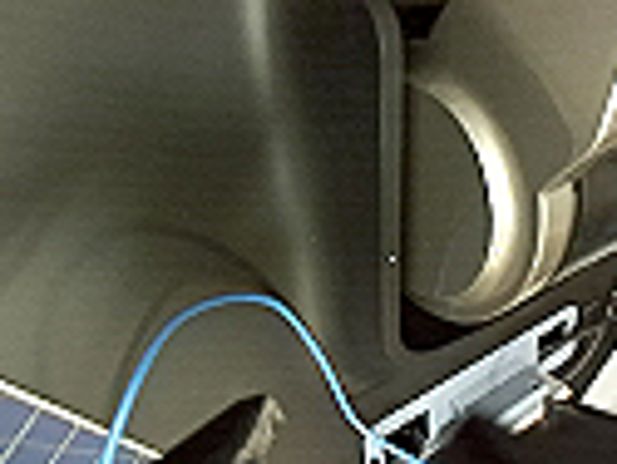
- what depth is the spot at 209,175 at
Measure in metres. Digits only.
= 0.185
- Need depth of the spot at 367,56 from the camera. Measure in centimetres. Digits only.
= 16.4
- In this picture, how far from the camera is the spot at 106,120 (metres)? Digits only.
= 0.163
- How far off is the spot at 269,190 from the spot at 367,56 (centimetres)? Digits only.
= 7.0
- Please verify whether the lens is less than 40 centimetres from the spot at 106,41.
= Yep.
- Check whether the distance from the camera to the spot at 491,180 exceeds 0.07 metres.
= Yep.
